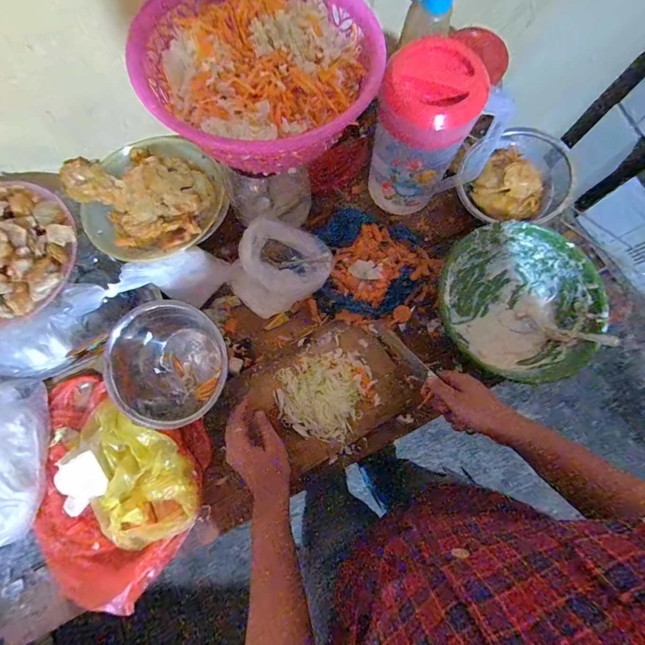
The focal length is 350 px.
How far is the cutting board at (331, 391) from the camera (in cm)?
54.5
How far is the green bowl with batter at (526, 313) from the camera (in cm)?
56.0
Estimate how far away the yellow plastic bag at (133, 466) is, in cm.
50.0
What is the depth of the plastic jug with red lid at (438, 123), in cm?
50.3
